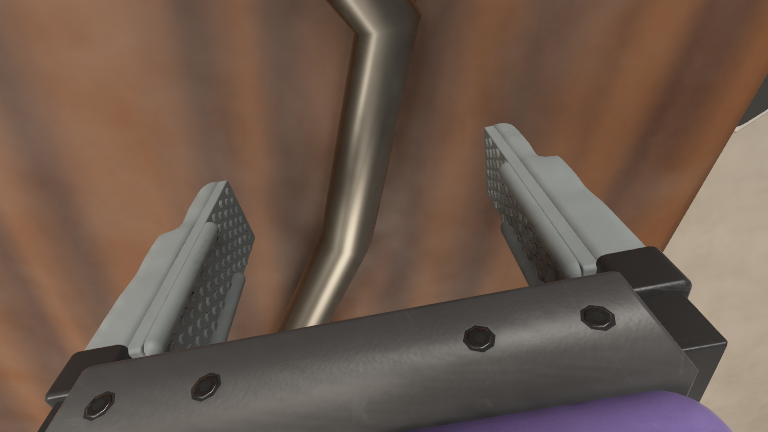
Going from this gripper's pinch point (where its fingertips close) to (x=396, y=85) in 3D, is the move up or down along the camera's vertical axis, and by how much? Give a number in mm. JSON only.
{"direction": "up", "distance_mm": 33}

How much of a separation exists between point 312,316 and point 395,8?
0.141 metres

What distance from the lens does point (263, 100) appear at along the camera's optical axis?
6.18 inches

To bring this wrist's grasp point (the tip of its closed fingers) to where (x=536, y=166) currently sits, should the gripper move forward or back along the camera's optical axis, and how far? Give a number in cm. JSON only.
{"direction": "back", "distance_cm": 4.0}

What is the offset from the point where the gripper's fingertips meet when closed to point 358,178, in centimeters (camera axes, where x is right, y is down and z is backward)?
(-0.1, -0.3, -0.1)

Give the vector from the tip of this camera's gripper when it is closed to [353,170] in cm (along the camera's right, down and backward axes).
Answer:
(-0.3, -0.6, 0.1)

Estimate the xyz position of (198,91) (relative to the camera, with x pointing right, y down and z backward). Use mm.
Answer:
(-71, -48, -153)

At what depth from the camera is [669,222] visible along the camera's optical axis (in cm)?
20.8

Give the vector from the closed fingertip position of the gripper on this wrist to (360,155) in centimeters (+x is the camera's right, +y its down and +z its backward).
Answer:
(0.0, -1.1, 0.4)

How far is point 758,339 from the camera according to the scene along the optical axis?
68.90 inches

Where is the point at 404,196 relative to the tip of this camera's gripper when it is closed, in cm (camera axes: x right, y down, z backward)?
(1.8, 0.2, -3.4)

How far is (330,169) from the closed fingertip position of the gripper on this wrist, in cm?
2.9

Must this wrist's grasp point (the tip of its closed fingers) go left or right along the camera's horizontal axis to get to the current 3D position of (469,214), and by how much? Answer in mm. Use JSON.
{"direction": "right", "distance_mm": 50}

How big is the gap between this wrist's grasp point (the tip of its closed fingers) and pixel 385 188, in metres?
0.032

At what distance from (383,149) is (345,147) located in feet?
0.047

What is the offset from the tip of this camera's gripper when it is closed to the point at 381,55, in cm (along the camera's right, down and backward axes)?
(0.8, -4.0, 2.4)

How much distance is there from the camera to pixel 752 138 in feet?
3.826

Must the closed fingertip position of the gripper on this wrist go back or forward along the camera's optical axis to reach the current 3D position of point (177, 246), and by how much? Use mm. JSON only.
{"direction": "back", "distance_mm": 38}

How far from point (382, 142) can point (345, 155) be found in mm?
15

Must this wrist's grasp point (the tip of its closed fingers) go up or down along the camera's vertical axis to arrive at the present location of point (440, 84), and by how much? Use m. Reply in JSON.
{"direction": "up", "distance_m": 0.041}
